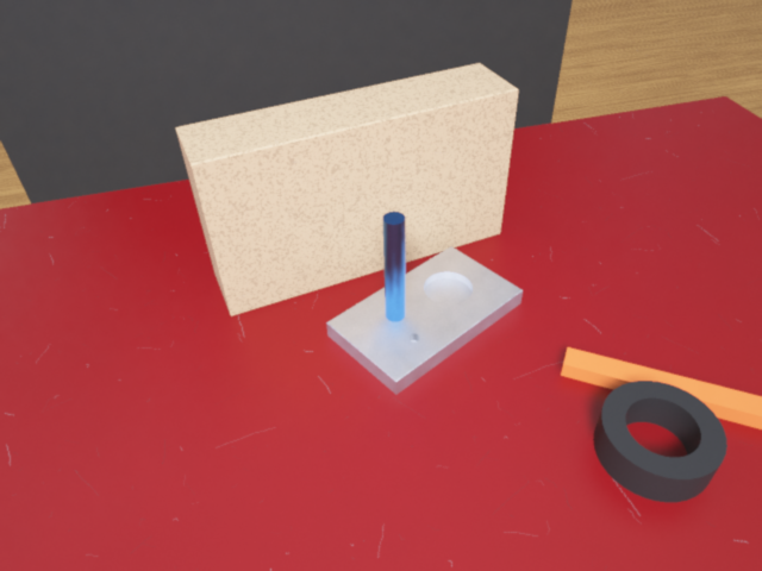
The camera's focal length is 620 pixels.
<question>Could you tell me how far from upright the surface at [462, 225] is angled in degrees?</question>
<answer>0 deg.</answer>
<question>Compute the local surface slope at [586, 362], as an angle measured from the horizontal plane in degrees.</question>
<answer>0 deg.</answer>
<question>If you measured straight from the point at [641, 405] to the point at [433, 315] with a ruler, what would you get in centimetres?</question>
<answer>11.5 centimeters.</answer>
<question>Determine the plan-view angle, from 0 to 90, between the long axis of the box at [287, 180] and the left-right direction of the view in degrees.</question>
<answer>24 deg.</answer>
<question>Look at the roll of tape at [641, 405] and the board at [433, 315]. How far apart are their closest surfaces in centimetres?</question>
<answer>7.9 centimeters.</answer>
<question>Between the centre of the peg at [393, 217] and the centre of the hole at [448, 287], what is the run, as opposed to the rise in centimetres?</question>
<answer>3.8 centimeters.</answer>
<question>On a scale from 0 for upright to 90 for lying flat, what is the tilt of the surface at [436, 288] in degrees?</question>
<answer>89 deg.</answer>
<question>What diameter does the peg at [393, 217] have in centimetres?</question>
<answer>1.1 centimeters.</answer>
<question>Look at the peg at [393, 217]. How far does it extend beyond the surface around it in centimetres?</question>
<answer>6.7 centimeters.</answer>
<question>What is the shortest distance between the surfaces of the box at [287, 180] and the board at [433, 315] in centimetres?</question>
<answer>0.8 centimeters.</answer>
